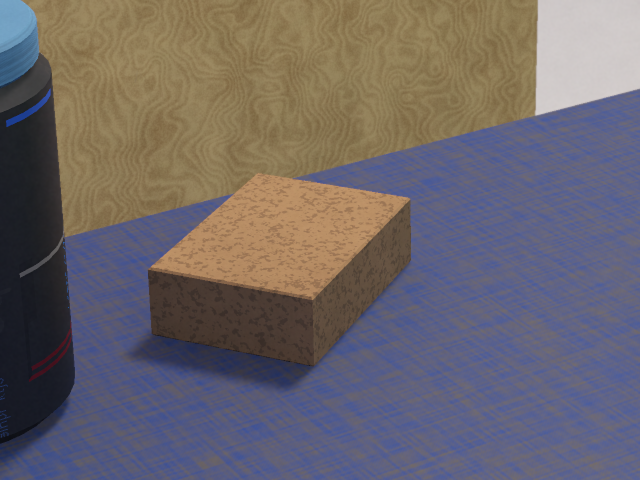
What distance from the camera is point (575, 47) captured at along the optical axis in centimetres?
288.9

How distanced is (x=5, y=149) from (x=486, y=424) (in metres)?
0.191

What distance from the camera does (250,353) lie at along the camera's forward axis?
2.693 ft

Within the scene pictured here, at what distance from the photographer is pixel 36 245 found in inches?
29.34

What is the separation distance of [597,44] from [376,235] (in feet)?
6.865

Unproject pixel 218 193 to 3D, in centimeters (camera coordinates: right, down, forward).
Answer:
(-5.7, -2.6, 125.9)

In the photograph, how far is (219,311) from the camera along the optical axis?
819 millimetres

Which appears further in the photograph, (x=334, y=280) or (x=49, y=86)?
(x=334, y=280)

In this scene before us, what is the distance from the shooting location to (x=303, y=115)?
1270 mm

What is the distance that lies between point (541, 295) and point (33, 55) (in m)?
0.234

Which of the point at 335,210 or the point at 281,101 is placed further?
the point at 281,101

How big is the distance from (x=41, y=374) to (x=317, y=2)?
52.3cm

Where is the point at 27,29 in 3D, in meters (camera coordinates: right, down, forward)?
(-0.095, -0.069, 0.729)

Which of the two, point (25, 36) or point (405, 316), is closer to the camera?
point (25, 36)

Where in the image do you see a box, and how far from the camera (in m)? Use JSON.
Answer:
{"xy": [281, 268], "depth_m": 0.821}

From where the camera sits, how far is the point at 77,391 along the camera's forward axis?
2.623 ft

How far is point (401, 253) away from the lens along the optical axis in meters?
0.877

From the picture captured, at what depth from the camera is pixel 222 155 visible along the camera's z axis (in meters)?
1.251
